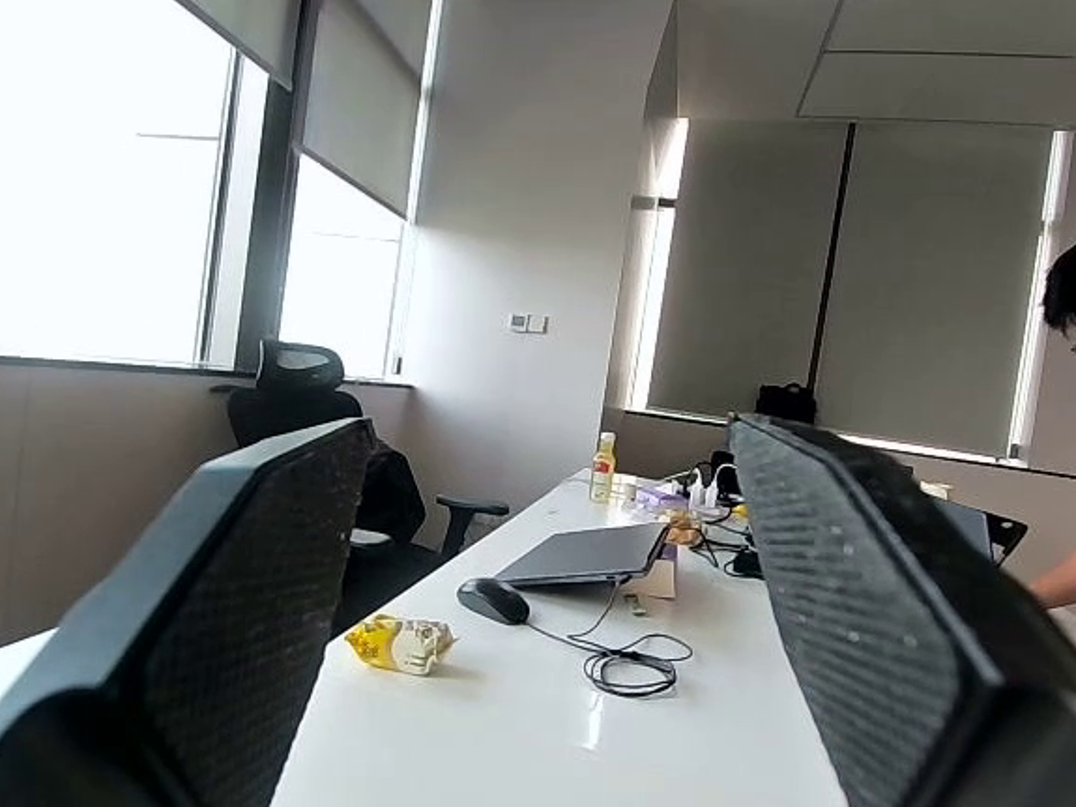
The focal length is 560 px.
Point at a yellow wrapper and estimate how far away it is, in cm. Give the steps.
Pixel: (392, 643)
Edges: (345, 636), (447, 651)
Size in pixels = sqrt((447 - 345)^2 + (651 - 636)^2) = 103 px
True size ≈ 10.2 cm
Distance from the camera = focal length * true size / size in pixels = 560 * 10.2 / 103 = 55.5 cm
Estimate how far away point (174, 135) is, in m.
1.491
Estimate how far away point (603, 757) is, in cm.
48.4
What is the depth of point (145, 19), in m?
1.371
